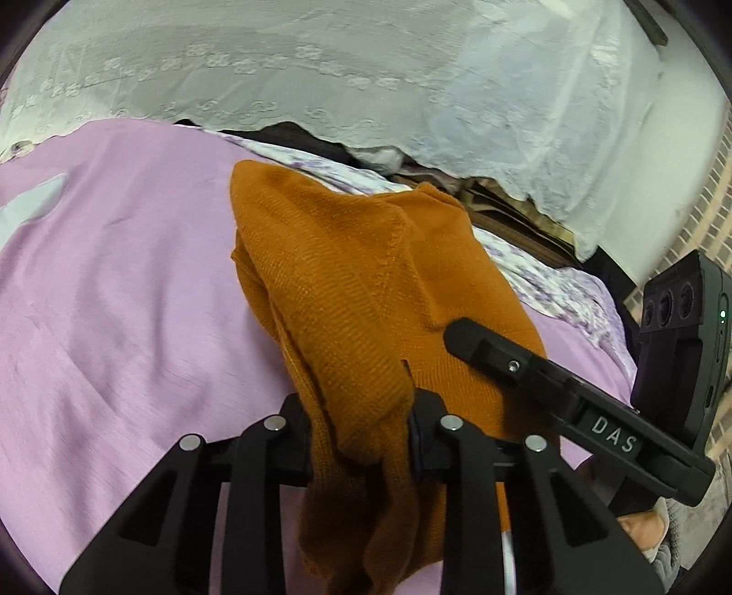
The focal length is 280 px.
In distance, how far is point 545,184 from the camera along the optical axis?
0.564 m

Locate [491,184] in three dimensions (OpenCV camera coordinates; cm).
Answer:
(30.5, -27.8, 58.5)

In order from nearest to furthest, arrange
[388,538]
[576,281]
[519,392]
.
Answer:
[388,538] < [519,392] < [576,281]

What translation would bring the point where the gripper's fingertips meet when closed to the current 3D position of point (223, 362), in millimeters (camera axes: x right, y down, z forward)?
(-81, 1, 16)

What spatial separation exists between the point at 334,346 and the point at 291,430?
28mm

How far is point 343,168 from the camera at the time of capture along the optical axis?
465 mm

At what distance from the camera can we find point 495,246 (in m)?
0.459

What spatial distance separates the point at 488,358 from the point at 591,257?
1016 millimetres

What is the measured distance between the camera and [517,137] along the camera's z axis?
19.19 inches

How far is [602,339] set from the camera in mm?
447

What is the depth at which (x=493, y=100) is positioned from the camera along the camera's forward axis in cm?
44.5

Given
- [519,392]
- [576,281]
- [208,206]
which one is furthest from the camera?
[576,281]

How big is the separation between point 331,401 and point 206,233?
216 millimetres

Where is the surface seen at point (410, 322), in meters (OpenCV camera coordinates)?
(0.021, 0.010, 0.127)

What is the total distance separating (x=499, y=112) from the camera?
0.460m

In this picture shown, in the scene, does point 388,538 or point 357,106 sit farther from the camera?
point 357,106

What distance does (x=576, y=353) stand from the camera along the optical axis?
352 millimetres

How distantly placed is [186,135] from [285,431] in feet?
1.580

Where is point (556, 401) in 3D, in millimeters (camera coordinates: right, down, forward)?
(80, 42, 92)

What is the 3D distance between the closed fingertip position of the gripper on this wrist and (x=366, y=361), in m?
0.055

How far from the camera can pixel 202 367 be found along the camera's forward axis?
0.138 metres

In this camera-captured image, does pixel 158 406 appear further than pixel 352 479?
Yes

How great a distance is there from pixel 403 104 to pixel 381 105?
1.74 inches

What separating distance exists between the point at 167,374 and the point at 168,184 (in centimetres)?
23.2

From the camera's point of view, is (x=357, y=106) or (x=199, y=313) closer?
(x=199, y=313)

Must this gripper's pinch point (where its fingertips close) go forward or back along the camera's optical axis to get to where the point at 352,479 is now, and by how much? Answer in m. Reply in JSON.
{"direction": "back", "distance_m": 0.056}

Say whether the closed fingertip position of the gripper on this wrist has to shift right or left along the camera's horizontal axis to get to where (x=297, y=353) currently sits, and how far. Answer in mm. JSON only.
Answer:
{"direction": "left", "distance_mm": 20}
